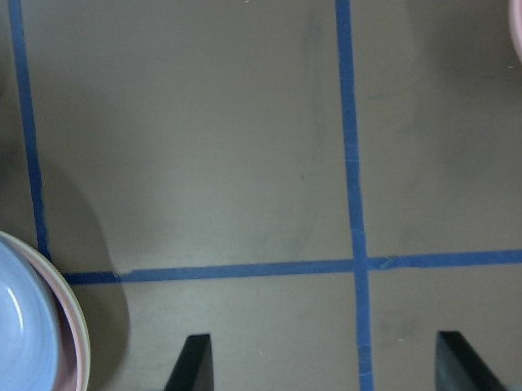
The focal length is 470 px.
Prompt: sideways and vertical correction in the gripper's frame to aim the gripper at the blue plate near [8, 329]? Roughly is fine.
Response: left by 24 centimeters, then down by 8 centimeters

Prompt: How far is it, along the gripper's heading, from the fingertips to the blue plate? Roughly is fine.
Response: 22 centimeters

